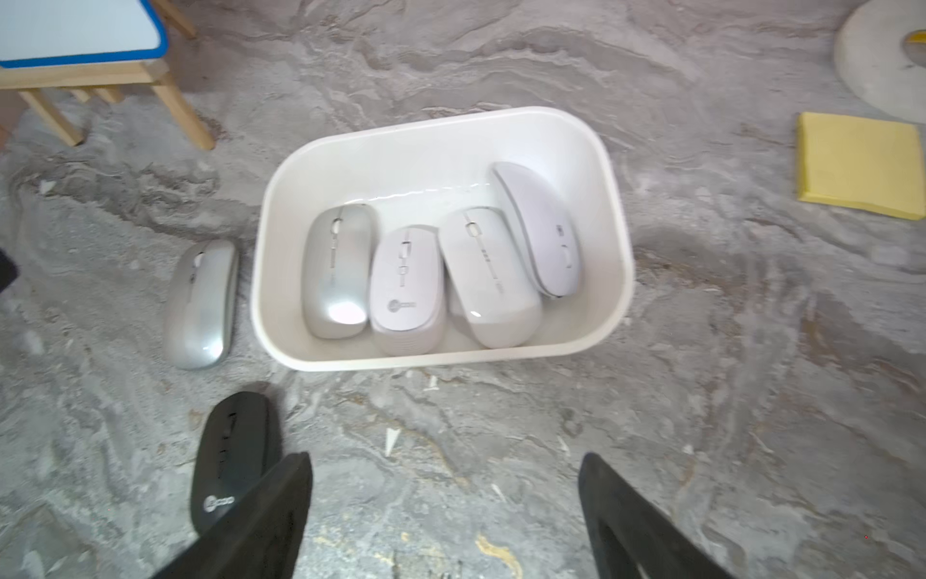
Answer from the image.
Question: Give me the fingertip distance to the shallow white plastic storage box @ (436, 362). I need it in millimetres. Tell me briefly.
Answer: Something like 103 millimeters.

Question: would 38 millimeters of forward travel leave the gripper short of the black oval mouse @ (233, 461)
Answer: Yep.

Question: Is the black oval mouse @ (233, 461) on the gripper's right or left side? Tell me briefly.
Answer: Left, I think.

